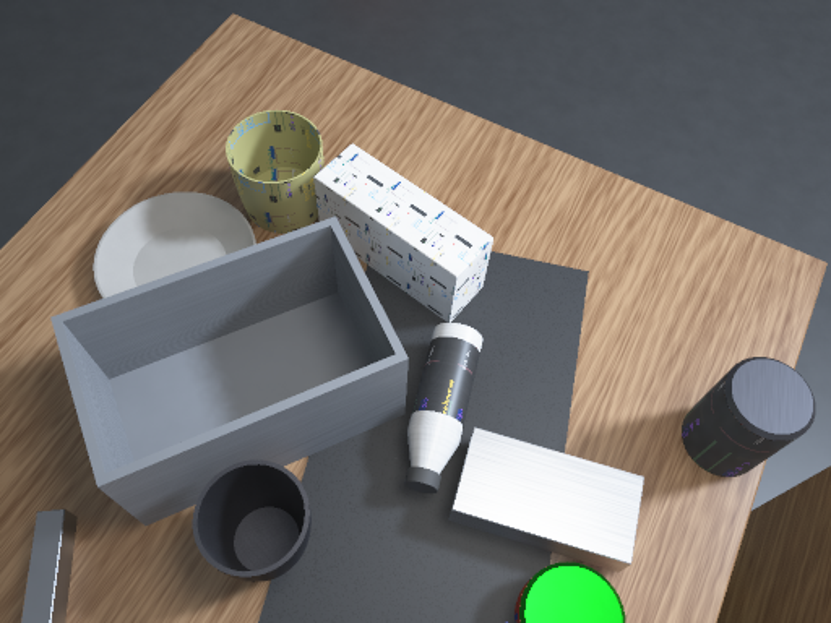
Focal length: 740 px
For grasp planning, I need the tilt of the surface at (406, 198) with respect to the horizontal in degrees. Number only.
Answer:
0
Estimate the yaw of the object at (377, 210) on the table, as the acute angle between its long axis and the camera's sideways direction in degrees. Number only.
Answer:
39
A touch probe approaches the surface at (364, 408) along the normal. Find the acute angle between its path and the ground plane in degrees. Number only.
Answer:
0
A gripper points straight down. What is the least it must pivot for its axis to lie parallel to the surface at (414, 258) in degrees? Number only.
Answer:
1
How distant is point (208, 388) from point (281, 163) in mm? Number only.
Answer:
272
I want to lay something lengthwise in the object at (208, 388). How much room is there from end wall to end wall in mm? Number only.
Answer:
232
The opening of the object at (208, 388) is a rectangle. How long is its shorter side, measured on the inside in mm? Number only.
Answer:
137
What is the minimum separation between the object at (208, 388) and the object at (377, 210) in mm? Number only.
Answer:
38
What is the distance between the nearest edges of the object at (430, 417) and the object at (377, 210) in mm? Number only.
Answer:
23
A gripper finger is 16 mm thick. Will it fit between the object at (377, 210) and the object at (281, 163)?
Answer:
nope
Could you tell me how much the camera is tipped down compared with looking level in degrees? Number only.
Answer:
61
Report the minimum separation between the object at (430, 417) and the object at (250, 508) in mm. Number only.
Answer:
86
